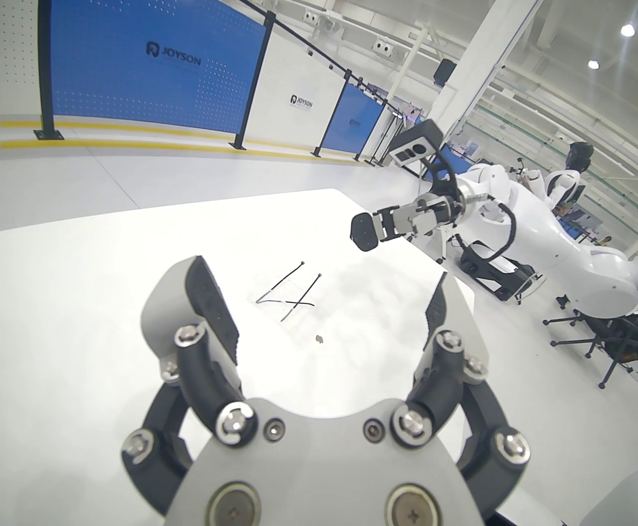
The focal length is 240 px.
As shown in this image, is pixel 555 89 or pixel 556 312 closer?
pixel 556 312

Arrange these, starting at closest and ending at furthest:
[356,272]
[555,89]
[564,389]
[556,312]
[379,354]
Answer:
[379,354] → [356,272] → [564,389] → [556,312] → [555,89]

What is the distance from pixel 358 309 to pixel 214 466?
0.39 metres

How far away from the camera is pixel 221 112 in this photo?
6.642 ft

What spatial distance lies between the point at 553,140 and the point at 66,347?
20.623 feet

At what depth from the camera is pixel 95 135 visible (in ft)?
4.85

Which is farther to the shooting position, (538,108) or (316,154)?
(538,108)

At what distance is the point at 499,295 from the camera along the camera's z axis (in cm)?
246.0

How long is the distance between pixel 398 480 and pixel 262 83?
2781mm

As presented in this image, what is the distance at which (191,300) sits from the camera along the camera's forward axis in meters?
0.09

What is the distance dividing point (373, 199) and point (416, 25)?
3921 mm

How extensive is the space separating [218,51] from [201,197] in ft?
3.83

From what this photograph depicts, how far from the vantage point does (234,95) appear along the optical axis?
201.6cm

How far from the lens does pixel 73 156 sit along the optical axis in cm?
127.3

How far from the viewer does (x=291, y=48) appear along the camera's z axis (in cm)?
212.6

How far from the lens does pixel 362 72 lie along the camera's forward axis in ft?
15.57

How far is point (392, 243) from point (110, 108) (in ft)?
6.71

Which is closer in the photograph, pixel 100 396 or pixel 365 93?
pixel 100 396

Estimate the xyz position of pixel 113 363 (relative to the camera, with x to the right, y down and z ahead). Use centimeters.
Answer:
(-19.9, 9.5, 21.3)

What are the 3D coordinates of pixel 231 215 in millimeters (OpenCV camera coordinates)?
(-187, -96, 476)

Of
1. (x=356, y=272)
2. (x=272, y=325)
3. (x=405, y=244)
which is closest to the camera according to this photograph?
(x=272, y=325)

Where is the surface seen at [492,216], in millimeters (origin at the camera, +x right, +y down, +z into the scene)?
(275, -76, 385)

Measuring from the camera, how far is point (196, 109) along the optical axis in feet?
6.12
